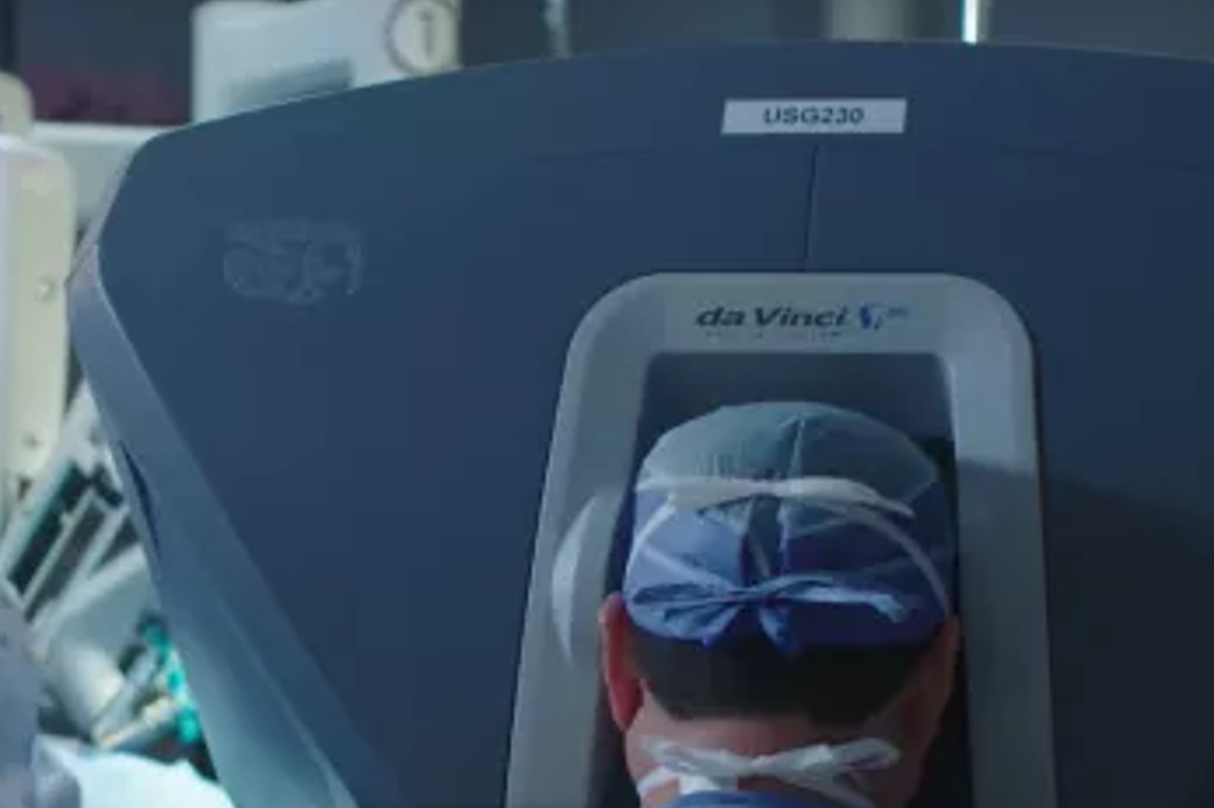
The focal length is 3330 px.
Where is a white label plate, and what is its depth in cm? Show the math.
Position in the image: (816, 117)
Edge pixels: (722, 117), (907, 117)
Size in the image = 907 - 722 = 185 px
True size ≈ 10.2 cm
Distance = focal length · true size / size in the image = 3330 · 10.2 / 185 = 183.6 cm
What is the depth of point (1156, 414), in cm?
180.6
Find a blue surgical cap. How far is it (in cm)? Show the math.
Position in the image: (788, 533)
Edge pixels: (634, 526), (953, 536)
Size in the image = √((953 - 634)² + (536 - 526)²) = 319 px
True size ≈ 16.7 cm
Distance = focal length · true size / size in the image = 3330 · 16.7 / 319 = 174.3 cm
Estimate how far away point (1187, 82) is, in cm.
181.6
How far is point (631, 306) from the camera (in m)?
1.844
